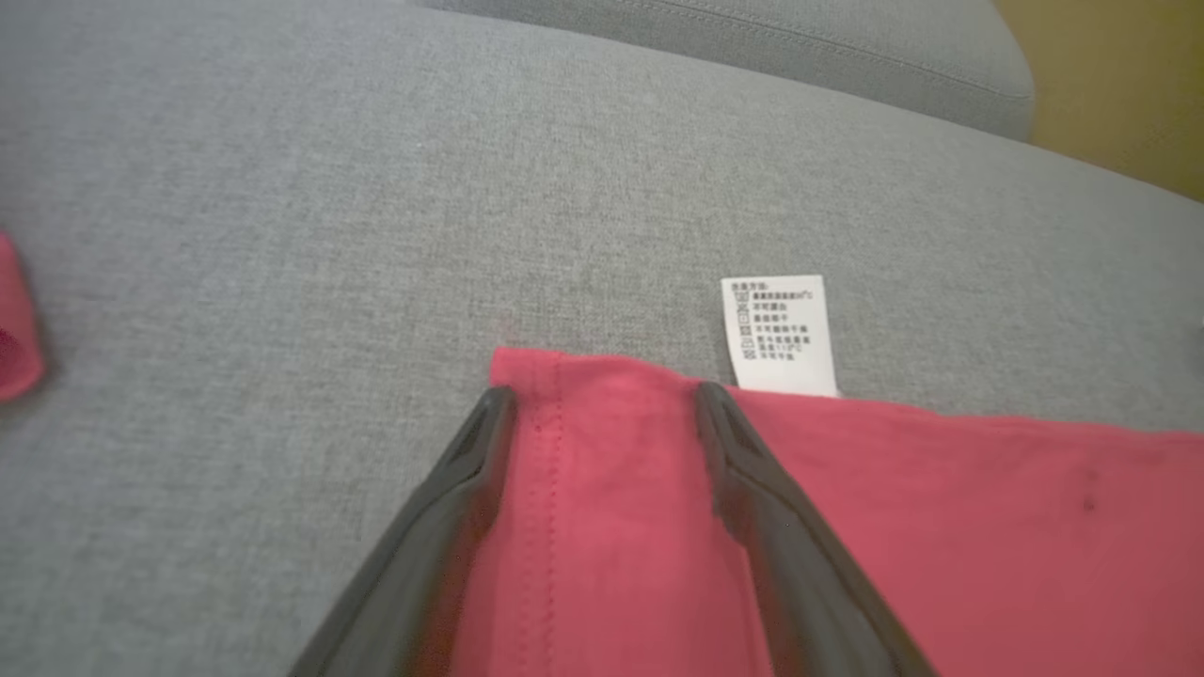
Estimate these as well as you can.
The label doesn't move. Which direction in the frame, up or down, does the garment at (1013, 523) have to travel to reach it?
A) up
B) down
A
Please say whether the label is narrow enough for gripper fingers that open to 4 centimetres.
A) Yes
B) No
A
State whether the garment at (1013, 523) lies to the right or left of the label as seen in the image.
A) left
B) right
B
